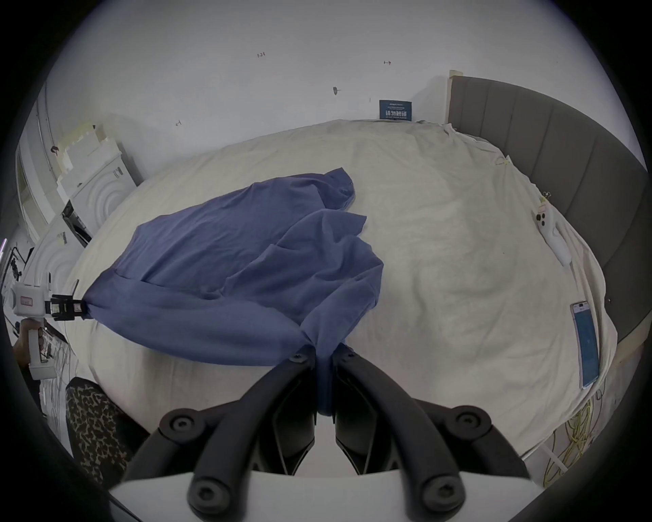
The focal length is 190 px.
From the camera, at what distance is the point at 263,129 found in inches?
34.30

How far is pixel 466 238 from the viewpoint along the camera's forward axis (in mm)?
247

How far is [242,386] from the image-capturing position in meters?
0.174

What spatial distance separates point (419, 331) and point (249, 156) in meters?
0.697

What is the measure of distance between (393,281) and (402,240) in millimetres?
72

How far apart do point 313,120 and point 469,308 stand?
1062 millimetres

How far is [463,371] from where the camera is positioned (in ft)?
0.487

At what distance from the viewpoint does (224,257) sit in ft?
0.873

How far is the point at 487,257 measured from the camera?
22.2cm

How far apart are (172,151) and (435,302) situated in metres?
1.590

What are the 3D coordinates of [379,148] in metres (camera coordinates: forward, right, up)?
(0.465, 0.146, 0.313)

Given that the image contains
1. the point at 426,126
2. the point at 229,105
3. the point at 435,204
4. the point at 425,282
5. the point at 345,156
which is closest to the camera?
the point at 425,282

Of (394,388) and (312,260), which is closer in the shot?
(394,388)

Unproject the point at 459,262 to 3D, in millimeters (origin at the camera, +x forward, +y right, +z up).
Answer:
(227, 184, -1)

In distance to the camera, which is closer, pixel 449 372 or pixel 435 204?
pixel 449 372

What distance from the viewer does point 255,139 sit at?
79.4cm

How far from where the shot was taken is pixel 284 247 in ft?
0.789

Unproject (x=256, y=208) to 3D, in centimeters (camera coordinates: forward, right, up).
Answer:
(31.9, -12.4, 9.4)

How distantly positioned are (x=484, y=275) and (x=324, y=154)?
1.548 ft

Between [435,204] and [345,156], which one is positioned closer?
[435,204]

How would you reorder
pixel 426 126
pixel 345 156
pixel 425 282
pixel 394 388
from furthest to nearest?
pixel 426 126
pixel 345 156
pixel 425 282
pixel 394 388

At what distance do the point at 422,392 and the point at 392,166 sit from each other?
0.431 meters

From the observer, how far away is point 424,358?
0.167 meters
